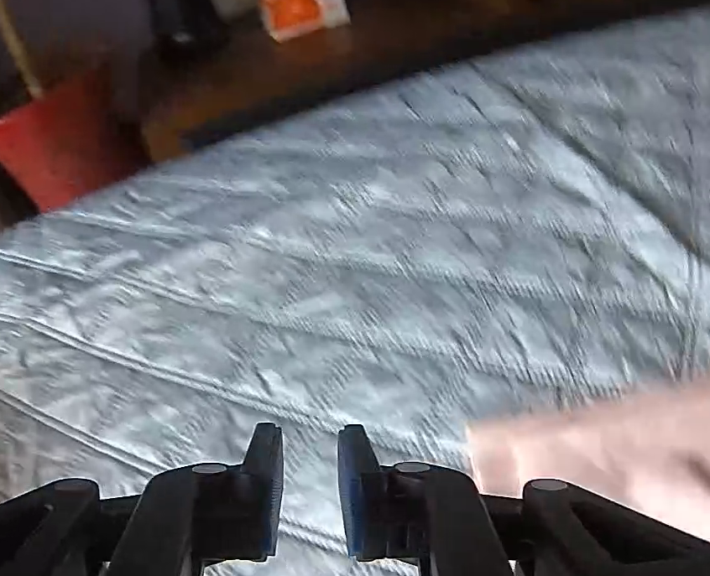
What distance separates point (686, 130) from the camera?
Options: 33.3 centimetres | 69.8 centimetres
33.3 centimetres
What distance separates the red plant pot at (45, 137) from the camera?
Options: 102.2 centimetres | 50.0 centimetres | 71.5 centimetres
71.5 centimetres
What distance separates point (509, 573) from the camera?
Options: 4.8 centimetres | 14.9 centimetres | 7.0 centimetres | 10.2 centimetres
7.0 centimetres
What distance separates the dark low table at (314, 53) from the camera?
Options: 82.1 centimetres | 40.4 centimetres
82.1 centimetres
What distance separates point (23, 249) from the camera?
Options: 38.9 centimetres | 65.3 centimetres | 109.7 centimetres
38.9 centimetres
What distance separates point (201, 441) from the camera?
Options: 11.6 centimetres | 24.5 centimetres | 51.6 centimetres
24.5 centimetres
